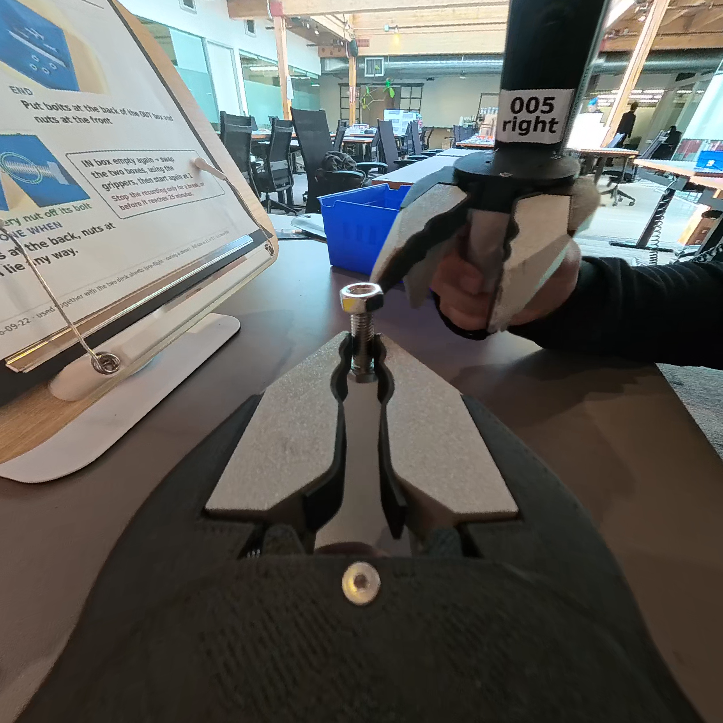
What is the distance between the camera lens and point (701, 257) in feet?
6.139

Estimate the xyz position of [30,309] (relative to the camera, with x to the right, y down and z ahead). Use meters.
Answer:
(-0.155, -0.024, 0.150)

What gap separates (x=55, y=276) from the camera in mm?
163

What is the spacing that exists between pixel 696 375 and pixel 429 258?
2.198 meters

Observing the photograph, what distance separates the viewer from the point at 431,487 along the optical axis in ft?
0.223

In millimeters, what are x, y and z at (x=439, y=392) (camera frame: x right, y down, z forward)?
(24, 10, 96)

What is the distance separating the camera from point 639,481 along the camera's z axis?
211 mm

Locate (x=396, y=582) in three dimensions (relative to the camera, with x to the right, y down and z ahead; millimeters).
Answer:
(6, 35, 50)

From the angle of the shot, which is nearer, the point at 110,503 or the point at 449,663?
the point at 449,663

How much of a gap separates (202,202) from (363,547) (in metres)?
0.292

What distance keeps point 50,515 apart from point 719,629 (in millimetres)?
359

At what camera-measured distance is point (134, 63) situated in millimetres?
253

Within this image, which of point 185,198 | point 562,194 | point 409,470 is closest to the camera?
point 409,470

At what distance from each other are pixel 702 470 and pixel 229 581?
0.315 meters

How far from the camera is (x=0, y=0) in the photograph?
0.182 metres

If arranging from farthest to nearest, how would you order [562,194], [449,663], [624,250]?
[624,250] > [562,194] > [449,663]

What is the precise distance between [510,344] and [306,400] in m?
0.316

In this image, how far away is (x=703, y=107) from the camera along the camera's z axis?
182.23 inches

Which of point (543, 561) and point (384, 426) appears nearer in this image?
point (543, 561)

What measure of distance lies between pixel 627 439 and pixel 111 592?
312 millimetres

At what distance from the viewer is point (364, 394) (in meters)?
0.276

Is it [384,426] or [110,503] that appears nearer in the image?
[384,426]

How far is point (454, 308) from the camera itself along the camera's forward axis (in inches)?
9.85
